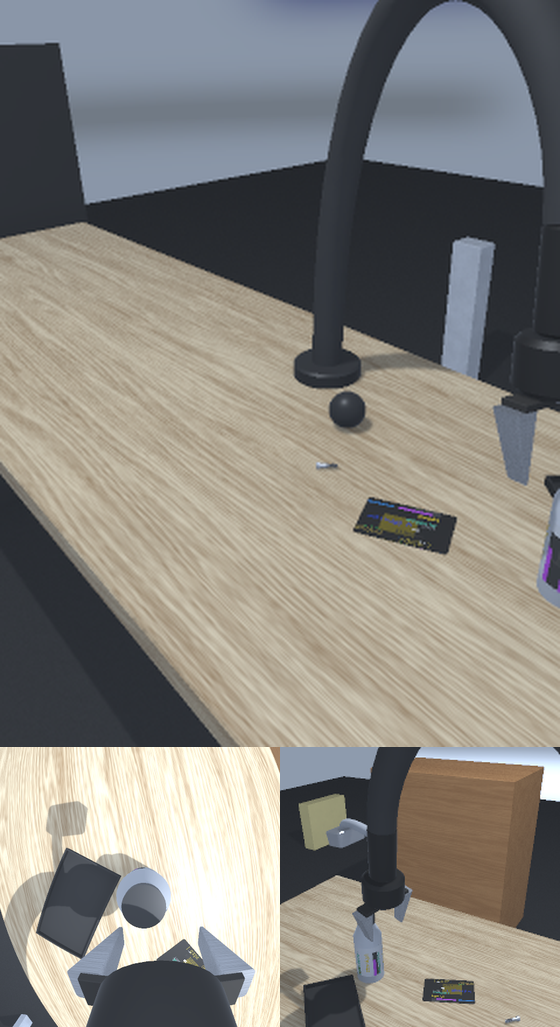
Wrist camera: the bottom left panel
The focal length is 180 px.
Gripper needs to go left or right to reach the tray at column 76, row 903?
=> left
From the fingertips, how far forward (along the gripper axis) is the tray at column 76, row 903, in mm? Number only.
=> 89
